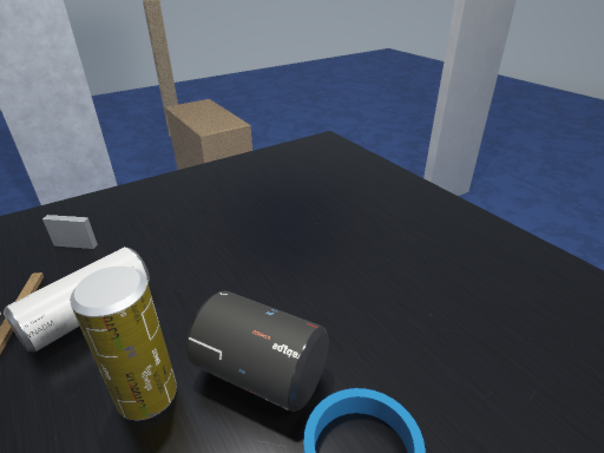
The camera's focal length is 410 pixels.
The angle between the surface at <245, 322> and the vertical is 79 degrees.
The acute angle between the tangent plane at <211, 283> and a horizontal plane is 0 degrees.
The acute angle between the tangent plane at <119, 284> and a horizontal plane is 0 degrees.
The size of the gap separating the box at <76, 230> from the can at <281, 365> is 25.3 cm.
